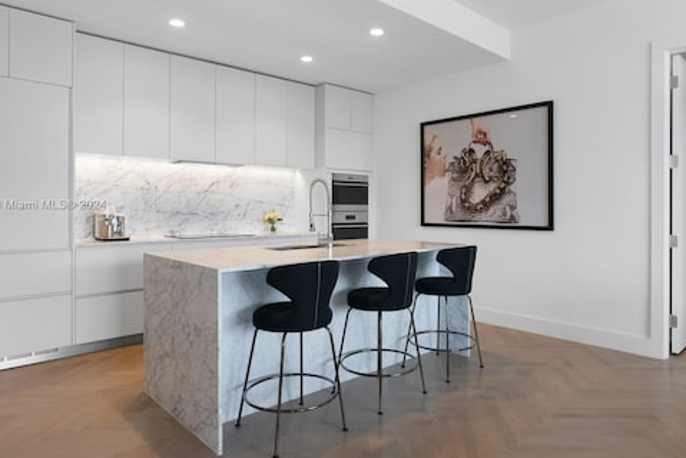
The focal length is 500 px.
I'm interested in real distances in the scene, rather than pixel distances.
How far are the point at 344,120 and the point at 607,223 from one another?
3.13 meters

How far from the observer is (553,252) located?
4.42 meters

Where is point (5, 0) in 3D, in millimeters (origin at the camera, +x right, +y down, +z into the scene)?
(-2353, -1603, 3630)

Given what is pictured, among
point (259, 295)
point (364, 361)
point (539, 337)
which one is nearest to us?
point (259, 295)

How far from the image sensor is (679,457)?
2.30 metres

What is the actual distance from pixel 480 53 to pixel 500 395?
3.02m

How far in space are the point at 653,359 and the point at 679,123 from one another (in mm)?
1842

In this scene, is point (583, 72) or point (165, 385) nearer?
point (165, 385)

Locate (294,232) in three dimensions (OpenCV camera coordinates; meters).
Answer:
(-0.56, 0.04, 6.01)

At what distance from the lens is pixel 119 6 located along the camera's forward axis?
145 inches

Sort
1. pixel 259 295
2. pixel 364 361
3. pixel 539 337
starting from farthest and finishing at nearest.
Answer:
pixel 539 337 > pixel 364 361 > pixel 259 295

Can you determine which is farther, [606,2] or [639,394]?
[606,2]

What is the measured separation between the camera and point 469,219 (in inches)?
201

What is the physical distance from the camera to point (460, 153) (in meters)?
5.13

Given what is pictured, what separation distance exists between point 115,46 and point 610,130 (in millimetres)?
4258

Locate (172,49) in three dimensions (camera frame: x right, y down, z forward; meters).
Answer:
(-1.55, -1.65, 4.64)

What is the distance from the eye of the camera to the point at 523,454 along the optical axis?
238 cm

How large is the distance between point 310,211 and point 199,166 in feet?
4.45

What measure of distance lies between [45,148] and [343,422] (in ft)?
9.78

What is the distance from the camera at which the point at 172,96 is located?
15.6 ft

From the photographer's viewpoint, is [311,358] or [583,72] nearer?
[311,358]

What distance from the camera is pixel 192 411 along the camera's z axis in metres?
2.72

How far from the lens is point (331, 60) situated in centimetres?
486
